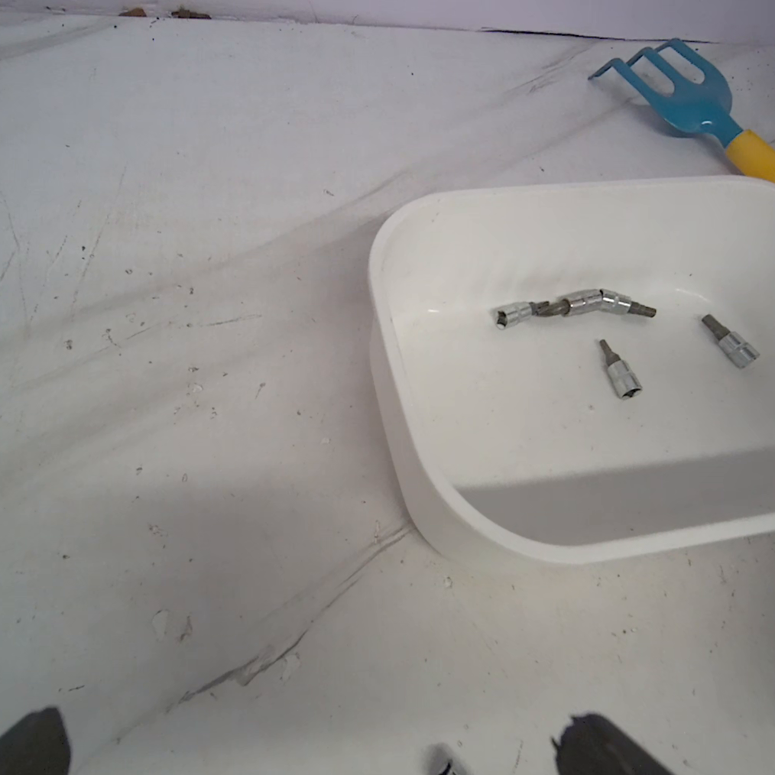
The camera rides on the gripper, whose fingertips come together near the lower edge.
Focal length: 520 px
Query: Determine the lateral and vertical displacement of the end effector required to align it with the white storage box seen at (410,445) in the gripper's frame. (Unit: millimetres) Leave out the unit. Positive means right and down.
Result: (33, -4)
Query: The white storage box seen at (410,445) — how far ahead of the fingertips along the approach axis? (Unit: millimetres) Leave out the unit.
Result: 107
